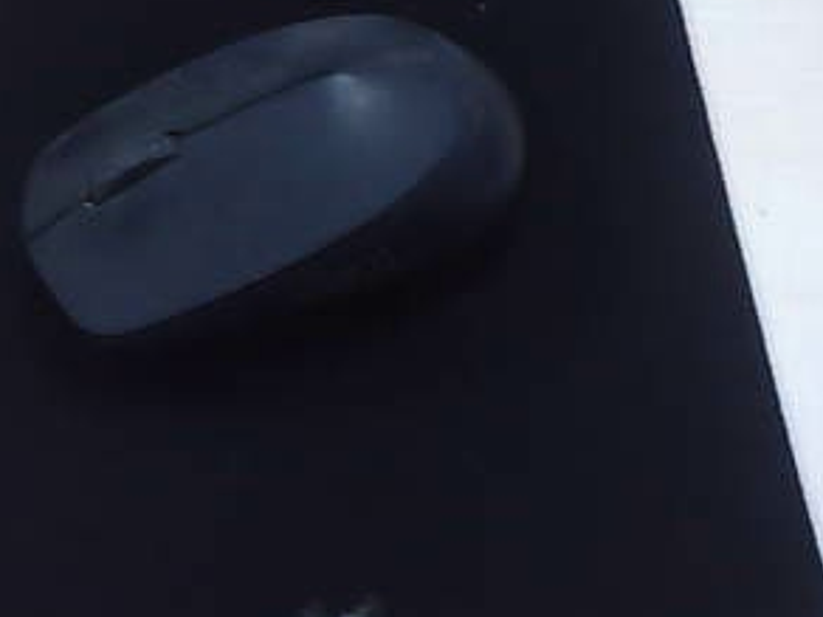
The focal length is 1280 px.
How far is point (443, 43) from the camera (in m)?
0.262
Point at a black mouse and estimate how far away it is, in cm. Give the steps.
Position in the image: (322, 156)
Edges: (26, 246), (512, 101)
Size in pixels = √((512 - 26)² + (246 - 101)²) = 507 px
Physical size ≈ 9.8 cm
Depth = focal length × physical size / size in pixels = 1280 × 9.8 / 507 = 24.7 cm
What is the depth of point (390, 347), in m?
0.243
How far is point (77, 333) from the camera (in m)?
0.247
